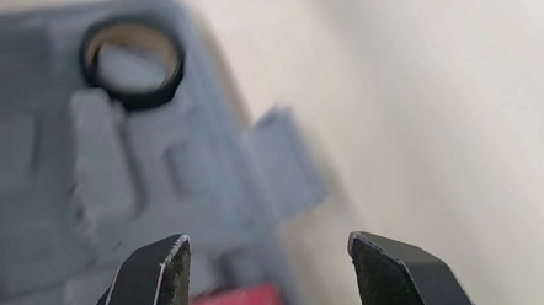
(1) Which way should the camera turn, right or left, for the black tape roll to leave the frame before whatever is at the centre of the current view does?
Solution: Right.
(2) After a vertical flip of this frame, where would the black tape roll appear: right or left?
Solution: Left.
